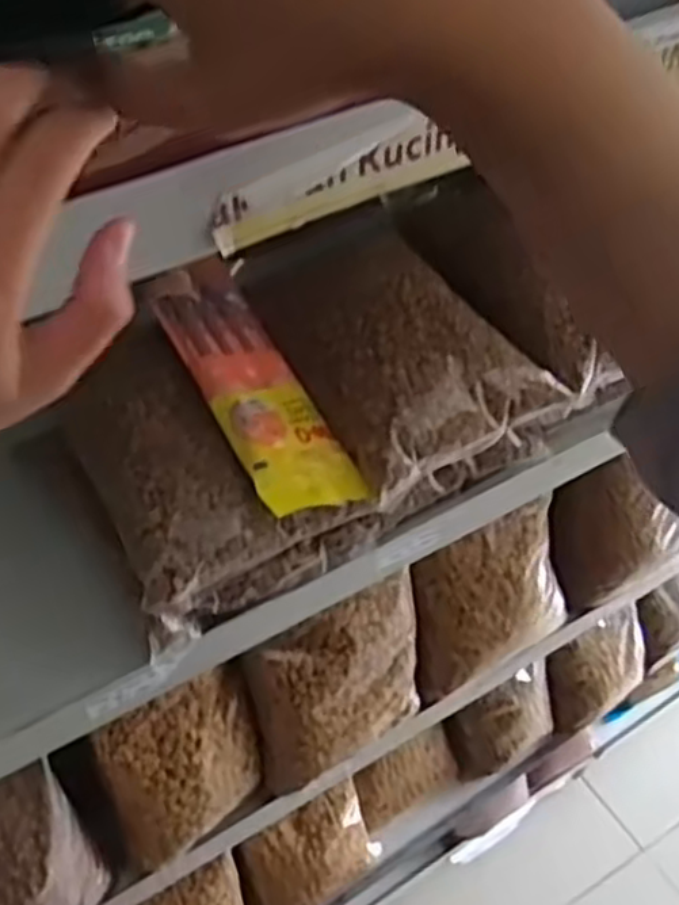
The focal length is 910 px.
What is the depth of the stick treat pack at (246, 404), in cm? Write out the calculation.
Edge pixels: (171, 273), (325, 507)
Physical size ≈ 17.5 cm
Size in pixels = √((325 − 171)² + (507 − 273)²) = 280 px
Depth = focal length × physical size ÷ size in pixels = 910 × 17.5 ÷ 280 = 56.9 cm
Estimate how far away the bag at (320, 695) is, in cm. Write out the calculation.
Edge pixels: (408, 571), (274, 794)
Physical size ≈ 21.8 cm
Size in pixels = √((408 − 274)² + (794 − 571)²) = 260 px
Depth = focal length × physical size ÷ size in pixels = 910 × 21.8 ÷ 260 = 76.3 cm
